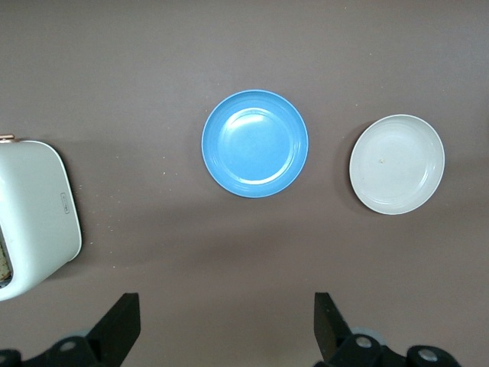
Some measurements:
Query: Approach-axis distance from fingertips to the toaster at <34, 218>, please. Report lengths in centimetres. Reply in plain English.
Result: The remaining forward travel before the fingers are even with the toaster at <34, 218> is 26.3cm.
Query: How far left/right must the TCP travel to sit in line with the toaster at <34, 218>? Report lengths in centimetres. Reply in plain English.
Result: The arm's lateral step to align the jaws with the toaster at <34, 218> is 30.0cm to the left.
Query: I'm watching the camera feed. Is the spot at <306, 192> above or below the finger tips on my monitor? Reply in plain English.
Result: The spot at <306, 192> appears above the finger tips in the camera image.
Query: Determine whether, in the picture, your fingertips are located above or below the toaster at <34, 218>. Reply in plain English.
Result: The fingertips appear below the toaster at <34, 218> in the picture.
